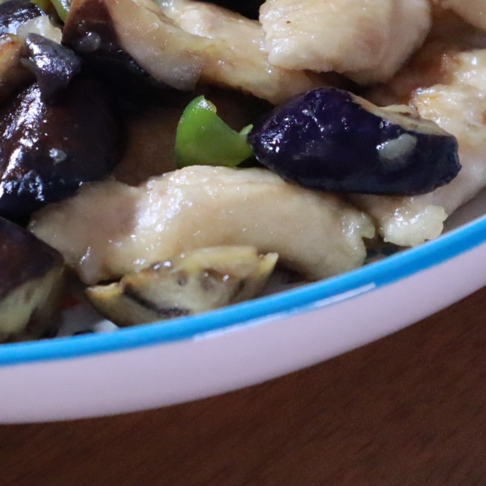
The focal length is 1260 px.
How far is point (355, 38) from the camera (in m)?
0.249
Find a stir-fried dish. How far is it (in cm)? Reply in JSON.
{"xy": [197, 92], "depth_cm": 25.4}
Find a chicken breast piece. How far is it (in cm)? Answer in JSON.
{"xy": [204, 224], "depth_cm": 22.7}
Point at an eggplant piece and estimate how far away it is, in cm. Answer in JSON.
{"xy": [354, 145], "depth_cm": 22.5}
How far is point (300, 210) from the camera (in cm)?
22.7
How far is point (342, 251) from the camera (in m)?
0.226
